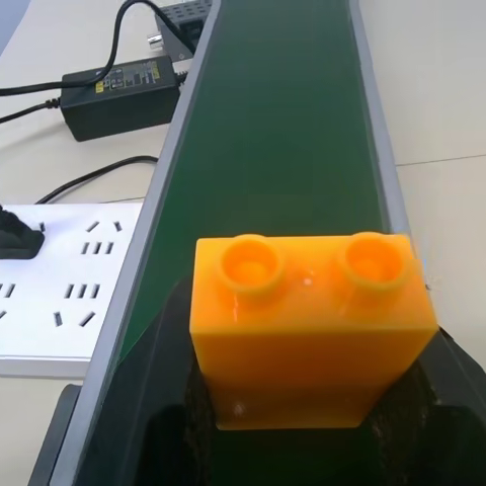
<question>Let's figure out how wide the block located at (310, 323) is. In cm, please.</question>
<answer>3.7</answer>
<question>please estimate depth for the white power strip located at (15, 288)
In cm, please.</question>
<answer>19.7</answer>
